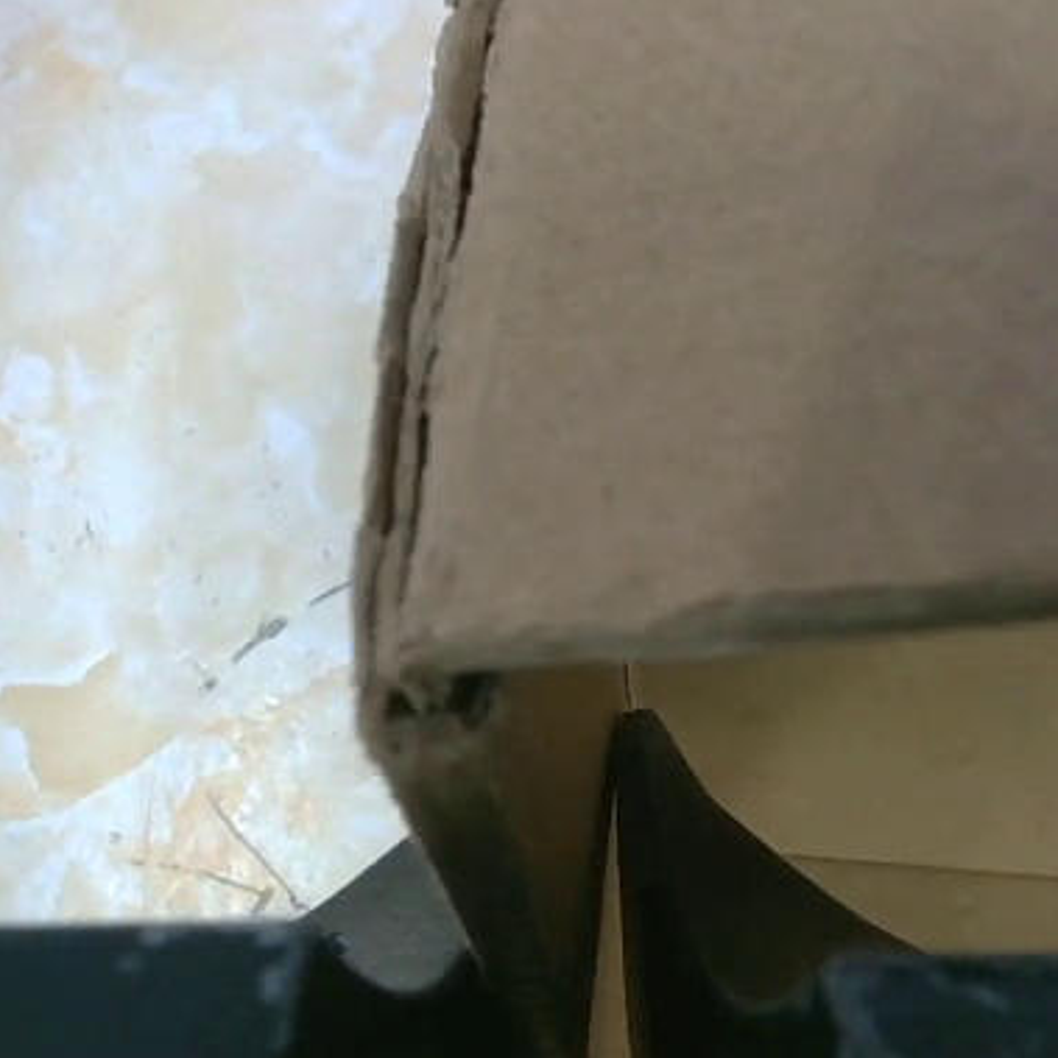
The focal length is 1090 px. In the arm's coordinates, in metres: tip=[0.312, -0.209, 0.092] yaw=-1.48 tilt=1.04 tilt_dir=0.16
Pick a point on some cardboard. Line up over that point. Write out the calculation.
Cardboard: pixel (886, 283)
Where the gripper would land: (599, 739)
Error right in the picture ≈ 0.028 m
Error up in the picture ≈ 0.023 m
Picture right, in the arm's axes = (cos(yaw), sin(yaw)) = (cos(-1.48), sin(-1.48)) = (0.091, -0.996)
Picture up, in the arm's axes = (-sin(yaw), cos(yaw)) = (0.996, 0.091)
Move = error right · picture right + error up · picture up = 0.028 · (0.091, -0.996) + 0.023 · (0.996, 0.091) = (0.025, -0.026) m
Goal = tip + move = (0.312, -0.209) + (0.025, -0.026) = (0.337, -0.235) m
Distance to move = √(0.025² + (-0.026)²) = 0.036 m
Lined up already (within 0.02 m)? 0.036 ≥ 0.02, so no
